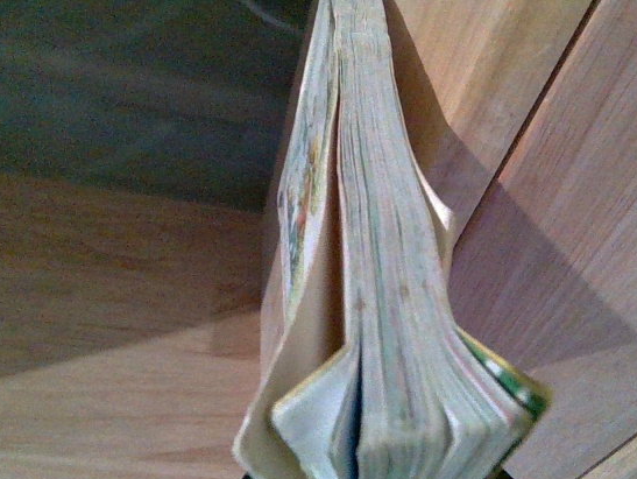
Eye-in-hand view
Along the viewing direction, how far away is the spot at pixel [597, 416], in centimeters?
19.5 cm
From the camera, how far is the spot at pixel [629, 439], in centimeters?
22.3 cm
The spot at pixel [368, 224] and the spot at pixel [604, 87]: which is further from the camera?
The spot at pixel [604, 87]
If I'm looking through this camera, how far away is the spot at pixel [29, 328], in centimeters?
30.8 cm
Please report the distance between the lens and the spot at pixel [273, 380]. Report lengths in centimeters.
6.5 cm
